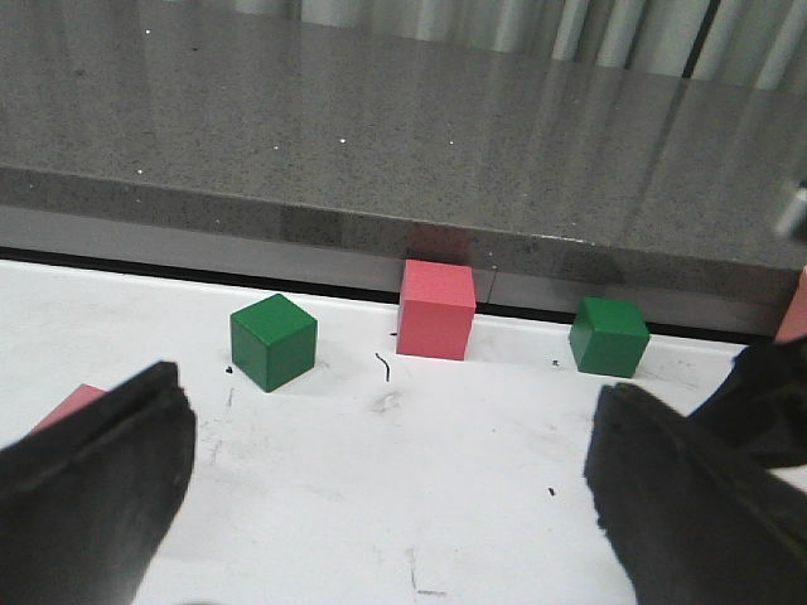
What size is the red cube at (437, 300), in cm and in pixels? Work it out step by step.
Actual span ~ 8.1 cm
Edge pixels: (431, 357), (441, 264)
Apparent span = sqrt((441 - 431)**2 + (357 - 264)**2) = 94 px
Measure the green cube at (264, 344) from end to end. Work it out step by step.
Actual span ~ 7.4 cm
Edge pixels: (234, 362), (312, 317)
Apparent span = sqrt((312 - 234)**2 + (362 - 317)**2) = 90 px
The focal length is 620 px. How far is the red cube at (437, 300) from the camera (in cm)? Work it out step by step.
Depth = focal length * actual span / apparent span = 620 * 8.1 / 94 = 53.4 cm
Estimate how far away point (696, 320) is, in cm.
60.0
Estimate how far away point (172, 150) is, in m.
0.587
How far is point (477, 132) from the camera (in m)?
0.731
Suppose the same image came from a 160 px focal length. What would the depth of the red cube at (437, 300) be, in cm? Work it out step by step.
Depth = focal length * actual span / apparent span = 160 * 8.1 / 94 = 13.8 cm
